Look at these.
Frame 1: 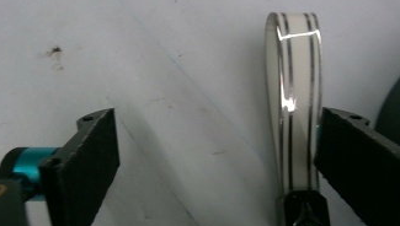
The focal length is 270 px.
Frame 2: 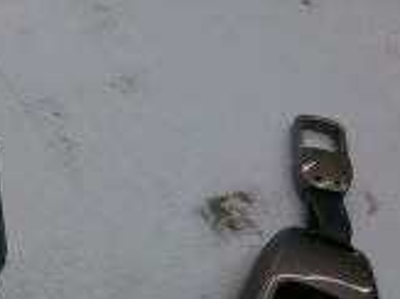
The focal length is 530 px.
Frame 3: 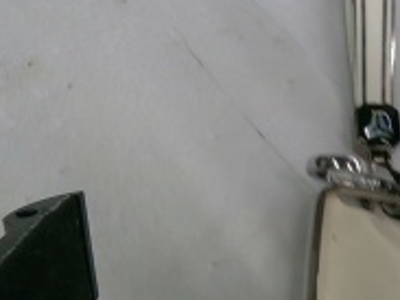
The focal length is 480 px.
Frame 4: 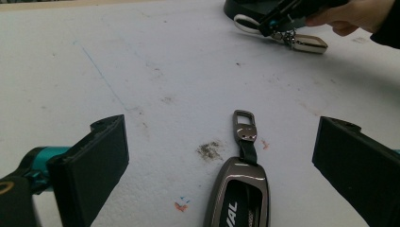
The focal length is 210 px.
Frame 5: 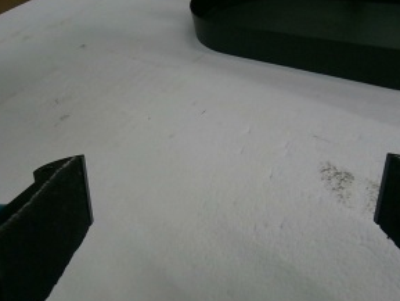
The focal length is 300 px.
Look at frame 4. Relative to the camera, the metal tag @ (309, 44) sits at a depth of 35.5 cm.
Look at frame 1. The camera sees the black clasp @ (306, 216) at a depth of 9.4 cm.
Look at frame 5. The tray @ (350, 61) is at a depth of 21.7 cm.
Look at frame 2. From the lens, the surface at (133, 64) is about 23.3 cm away.
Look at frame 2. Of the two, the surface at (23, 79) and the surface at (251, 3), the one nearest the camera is the surface at (23, 79).
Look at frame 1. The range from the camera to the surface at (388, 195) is 6.4 cm.
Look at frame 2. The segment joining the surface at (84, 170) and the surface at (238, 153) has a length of 6.0 cm.
